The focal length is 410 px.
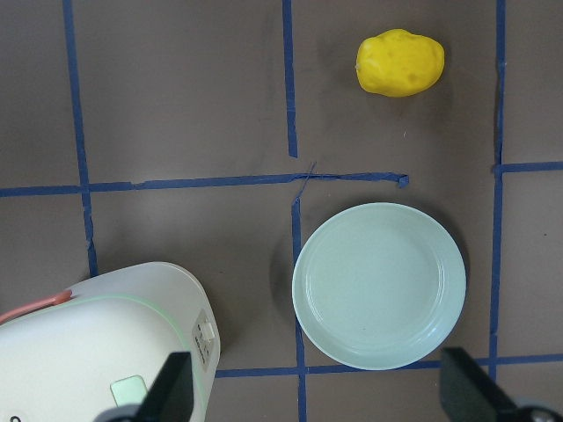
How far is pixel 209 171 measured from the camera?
475 millimetres

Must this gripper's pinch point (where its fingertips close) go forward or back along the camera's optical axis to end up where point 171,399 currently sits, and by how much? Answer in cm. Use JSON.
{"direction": "back", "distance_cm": 3.9}

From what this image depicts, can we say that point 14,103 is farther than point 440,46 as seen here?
Yes

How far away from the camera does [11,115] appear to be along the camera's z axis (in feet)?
1.523

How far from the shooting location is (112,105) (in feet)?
1.521

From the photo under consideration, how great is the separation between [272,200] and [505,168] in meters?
0.275

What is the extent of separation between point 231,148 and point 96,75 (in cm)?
17.2

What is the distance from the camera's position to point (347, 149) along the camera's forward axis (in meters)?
0.472

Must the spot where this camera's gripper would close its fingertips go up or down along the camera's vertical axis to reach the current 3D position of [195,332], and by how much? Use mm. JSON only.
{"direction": "down", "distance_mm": 57}

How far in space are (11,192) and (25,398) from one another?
26.5cm

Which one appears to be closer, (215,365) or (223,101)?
(215,365)

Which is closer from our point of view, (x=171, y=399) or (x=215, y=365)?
(x=171, y=399)

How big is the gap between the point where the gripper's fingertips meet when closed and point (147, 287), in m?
0.248

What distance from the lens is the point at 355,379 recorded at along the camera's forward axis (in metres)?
0.510

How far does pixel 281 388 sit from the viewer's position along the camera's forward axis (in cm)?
51.2

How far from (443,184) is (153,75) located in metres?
0.357

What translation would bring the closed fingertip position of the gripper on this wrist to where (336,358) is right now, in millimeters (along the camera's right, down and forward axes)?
(48, 117, 319)

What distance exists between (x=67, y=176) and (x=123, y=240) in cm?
9.9

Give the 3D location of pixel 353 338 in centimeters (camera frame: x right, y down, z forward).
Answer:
(8.0, 15.7, 49.3)

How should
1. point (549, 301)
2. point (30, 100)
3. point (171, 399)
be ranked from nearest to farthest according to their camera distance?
point (171, 399), point (30, 100), point (549, 301)

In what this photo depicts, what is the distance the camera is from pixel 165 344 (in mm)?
324

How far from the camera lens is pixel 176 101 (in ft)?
1.520

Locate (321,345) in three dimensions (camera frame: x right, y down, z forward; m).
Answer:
(0.041, 0.162, 0.479)

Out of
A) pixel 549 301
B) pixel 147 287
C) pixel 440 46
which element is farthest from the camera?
pixel 549 301

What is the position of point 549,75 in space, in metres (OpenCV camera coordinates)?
(0.299, -0.152, 0.460)

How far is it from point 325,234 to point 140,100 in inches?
10.29

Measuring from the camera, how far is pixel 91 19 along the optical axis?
0.450 metres
